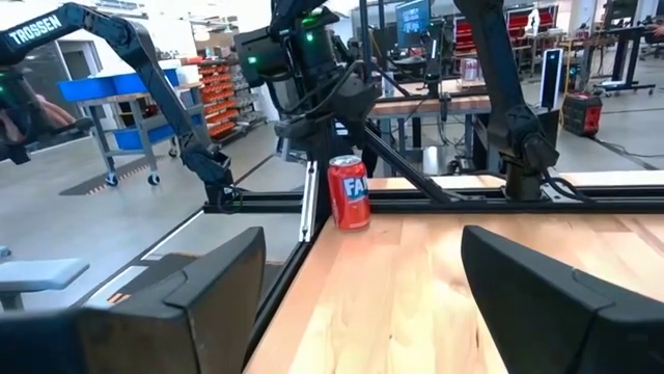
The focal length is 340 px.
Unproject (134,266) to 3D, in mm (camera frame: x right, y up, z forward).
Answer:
(-1241, -504, 2117)

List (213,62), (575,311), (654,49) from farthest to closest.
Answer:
(654,49) > (213,62) > (575,311)

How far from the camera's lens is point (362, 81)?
1.591 ft

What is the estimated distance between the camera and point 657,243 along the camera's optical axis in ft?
1.450

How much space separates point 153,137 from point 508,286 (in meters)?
4.274

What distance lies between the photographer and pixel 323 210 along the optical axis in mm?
628

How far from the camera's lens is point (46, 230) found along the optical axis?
2838 millimetres

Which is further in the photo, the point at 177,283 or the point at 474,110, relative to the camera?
the point at 474,110

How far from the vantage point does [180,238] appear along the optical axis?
235.7 centimetres

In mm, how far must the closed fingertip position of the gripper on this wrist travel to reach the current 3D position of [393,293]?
335

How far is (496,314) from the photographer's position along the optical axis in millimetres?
88

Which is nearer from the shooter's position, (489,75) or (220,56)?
(489,75)

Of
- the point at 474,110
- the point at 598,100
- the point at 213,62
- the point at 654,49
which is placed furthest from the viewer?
the point at 654,49

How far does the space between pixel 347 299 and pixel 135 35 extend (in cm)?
57.1

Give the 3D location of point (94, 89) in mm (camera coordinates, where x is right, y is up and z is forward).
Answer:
(-2393, 989, 3389)

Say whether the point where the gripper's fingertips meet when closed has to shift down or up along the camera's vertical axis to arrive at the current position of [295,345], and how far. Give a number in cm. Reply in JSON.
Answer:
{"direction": "down", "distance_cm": 15.3}

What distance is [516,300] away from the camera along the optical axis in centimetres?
8.0

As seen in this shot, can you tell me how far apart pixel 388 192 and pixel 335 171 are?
0.505ft

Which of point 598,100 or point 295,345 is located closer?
point 295,345

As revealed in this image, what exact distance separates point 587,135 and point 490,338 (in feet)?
13.089

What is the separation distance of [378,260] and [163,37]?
16.395 ft

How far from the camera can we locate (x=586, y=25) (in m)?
4.589

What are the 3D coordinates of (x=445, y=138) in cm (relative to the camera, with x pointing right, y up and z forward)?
(114.4, 47.7, 330.9)

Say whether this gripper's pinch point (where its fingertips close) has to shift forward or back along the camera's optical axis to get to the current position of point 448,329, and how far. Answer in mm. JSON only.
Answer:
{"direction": "forward", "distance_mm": 243}

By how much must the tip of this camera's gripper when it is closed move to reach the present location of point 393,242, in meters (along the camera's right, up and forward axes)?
(0.090, -0.069, 0.418)

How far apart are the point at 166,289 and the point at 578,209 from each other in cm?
64.0

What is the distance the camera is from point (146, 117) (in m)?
3.882
